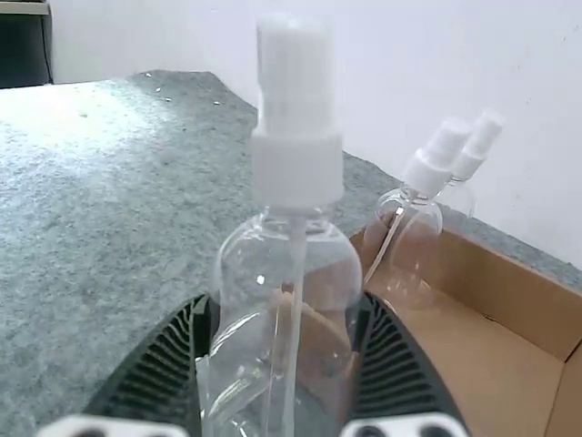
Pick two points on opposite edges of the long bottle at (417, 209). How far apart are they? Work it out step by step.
Real size ≈ 4.0 cm
Edge pixels: (378, 200), (441, 215)
Size in the image = √((441 − 378)² + (215 − 200)²) = 65 px
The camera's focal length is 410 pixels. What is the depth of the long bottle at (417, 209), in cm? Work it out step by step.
Depth = focal length × real size / size in the image = 410 × 4.0 / 65 = 25.2 cm
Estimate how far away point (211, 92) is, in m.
0.63
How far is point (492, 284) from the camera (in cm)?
29.6
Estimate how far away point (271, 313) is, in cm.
12.3
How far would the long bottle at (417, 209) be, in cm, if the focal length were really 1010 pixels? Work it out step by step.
Depth = focal length × real size / size in the image = 1010 × 4.0 / 65 = 62.2 cm
